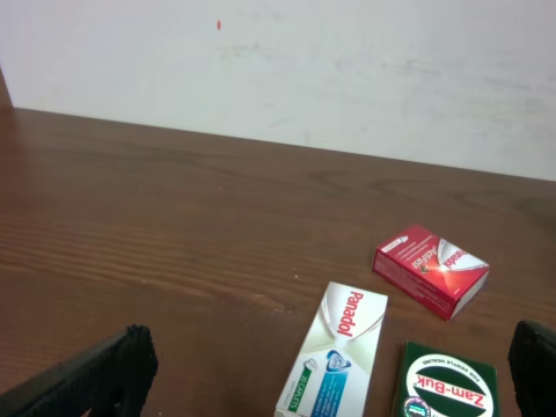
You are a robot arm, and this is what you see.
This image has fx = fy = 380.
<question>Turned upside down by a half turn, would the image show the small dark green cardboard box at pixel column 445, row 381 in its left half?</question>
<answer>yes</answer>
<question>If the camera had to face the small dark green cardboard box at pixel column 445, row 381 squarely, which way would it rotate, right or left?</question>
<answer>right</answer>
